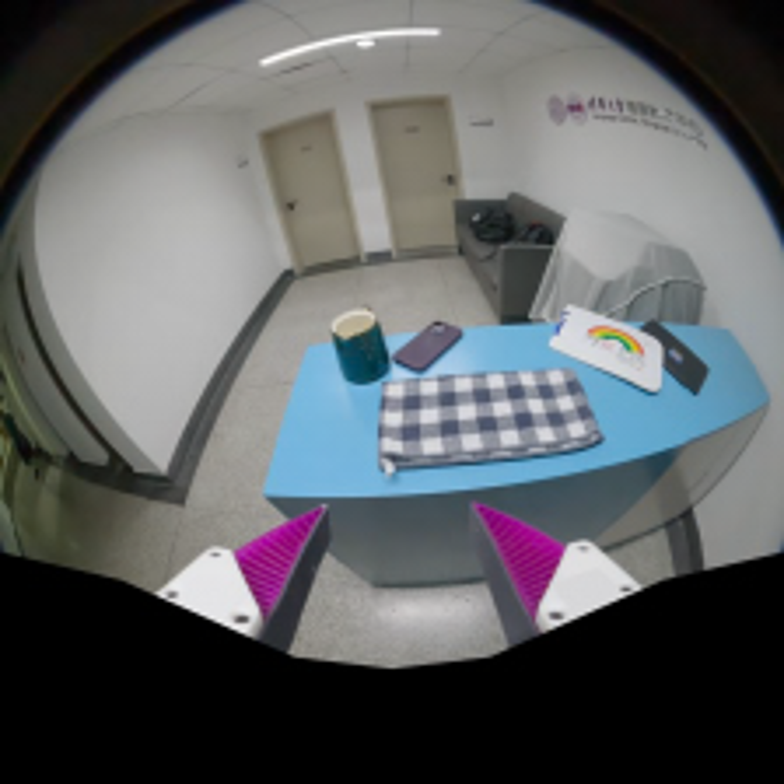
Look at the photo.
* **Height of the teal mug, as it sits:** 11 centimetres.
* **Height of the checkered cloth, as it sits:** 2 centimetres.
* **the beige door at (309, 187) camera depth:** 306 centimetres.
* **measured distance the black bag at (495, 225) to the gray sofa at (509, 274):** 106 centimetres.
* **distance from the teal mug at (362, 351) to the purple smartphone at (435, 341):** 18 centimetres.
